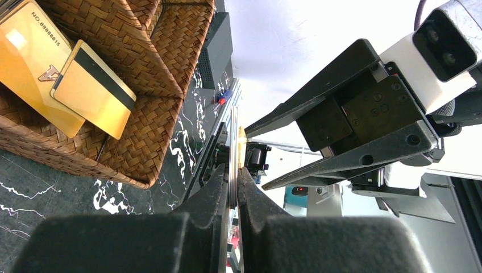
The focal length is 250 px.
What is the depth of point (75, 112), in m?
0.200
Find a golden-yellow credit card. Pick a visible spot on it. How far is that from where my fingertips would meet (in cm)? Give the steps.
Where the fingertips would meet: at (232, 168), depth ≈ 14.9 cm
Golden-yellow credit card: at (36, 49), depth ≈ 16.5 cm
Ahead = object depth − fingertip depth = 16.5 − 14.9 = 1.6 cm
Right of the fingertips ≈ -13.4 cm
Down from the fingertips ≈ -7.8 cm
Distance = √(ahead² + right² + down²) = √(1.6² + (-13.4)² + (-7.8)²) = 15.6 cm
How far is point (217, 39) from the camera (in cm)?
51.2
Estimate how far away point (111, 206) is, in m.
0.296
